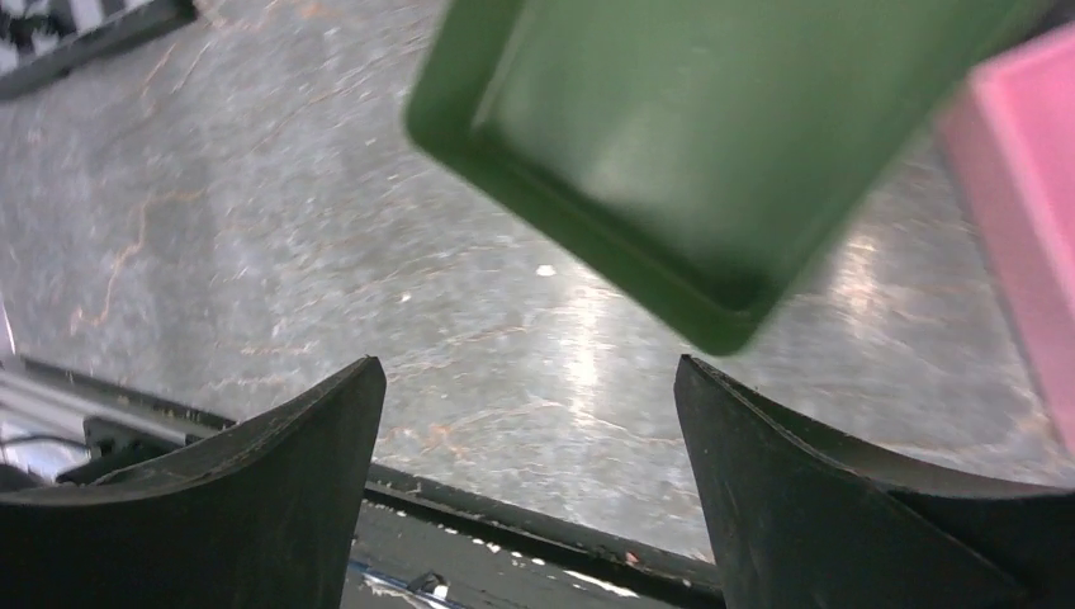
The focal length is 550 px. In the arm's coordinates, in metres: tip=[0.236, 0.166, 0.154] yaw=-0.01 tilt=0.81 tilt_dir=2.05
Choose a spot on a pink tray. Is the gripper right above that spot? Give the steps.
Pink tray: at (1019, 230)
Where the gripper would land: (632, 305)
Offset right in the picture ≈ 0.126 m
Offset up in the picture ≈ 0.035 m
Picture right, in the arm's axes = (cos(yaw), sin(yaw)) = (cos(-0.01), sin(-0.01)) = (1.000, -0.010)
Picture up, in the arm's axes = (-sin(yaw), cos(yaw)) = (0.010, 1.000)
Move = offset right * picture right + offset up * picture up = 0.126 * (1.000, -0.010) + 0.035 * (0.010, 1.000) = (0.126, 0.034) m
New position = tip + move = (0.236, 0.166) + (0.126, 0.034) = (0.362, 0.200) m
Length of the move = sqrt(0.126^2 + 0.034^2) = 0.131 m
Lined up (within 0.02 m)? 0.131 >= 0.02, so no
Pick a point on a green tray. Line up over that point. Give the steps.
Green tray: at (569, 242)
Where the gripper would land: (632, 305)
Offset right in the picture ≈ -0.033 m
Offset up in the picture ≈ 0.026 m
Picture right, in the arm's axes = (cos(yaw), sin(yaw)) = (cos(-0.01), sin(-0.01)) = (1.000, -0.010)
Picture up, in the arm's axes = (-sin(yaw), cos(yaw)) = (0.010, 1.000)
Move = offset right * picture right + offset up * picture up = -0.033 * (1.000, -0.010) + 0.026 * (0.010, 1.000) = (-0.033, 0.026) m
New position = tip + move = (0.236, 0.166) + (-0.033, 0.026) = (0.203, 0.192) m
Length of the move = sqrt((-0.033)^2 + 0.026^2) = 0.042 m
Lined up before moving (within 0.02 m)? 0.042 >= 0.02, so no
